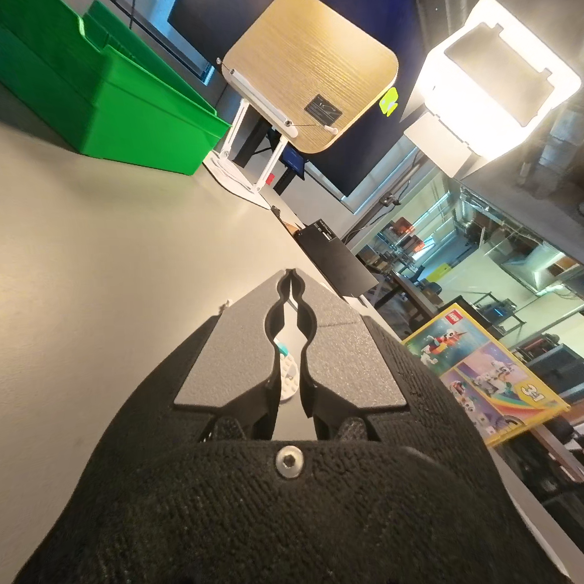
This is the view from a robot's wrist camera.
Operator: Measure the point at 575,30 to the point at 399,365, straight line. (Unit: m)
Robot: Approx. 3.93m.
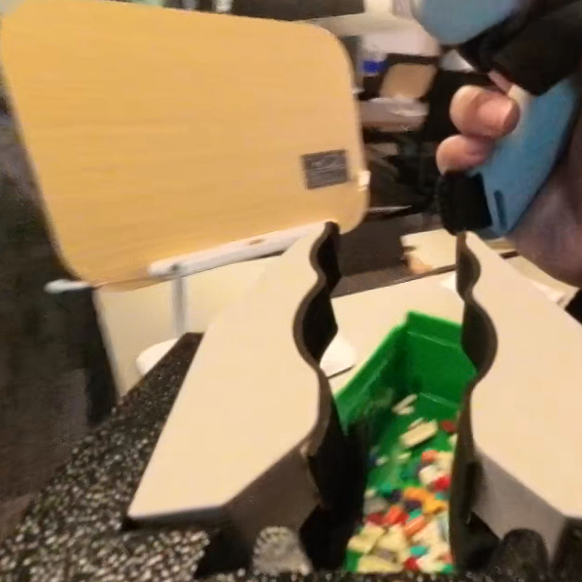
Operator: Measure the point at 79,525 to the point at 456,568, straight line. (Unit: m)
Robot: Approx. 0.37m.
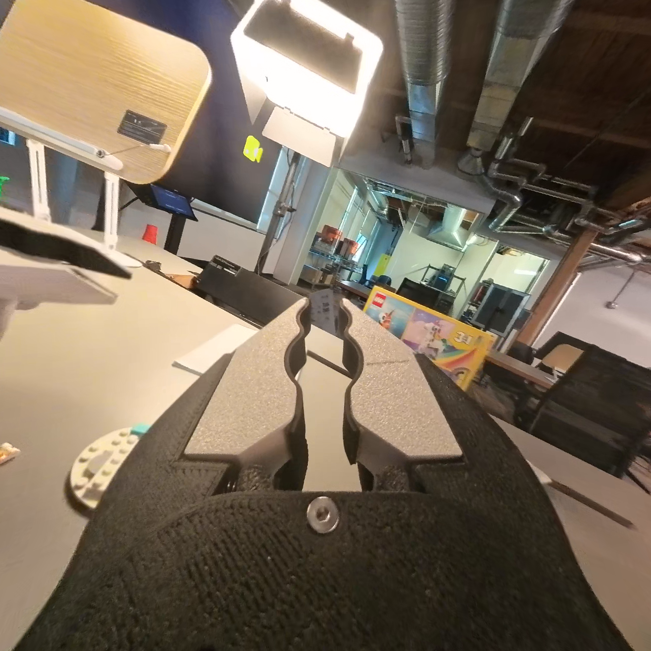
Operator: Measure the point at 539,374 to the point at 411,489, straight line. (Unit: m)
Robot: Approx. 2.67m.
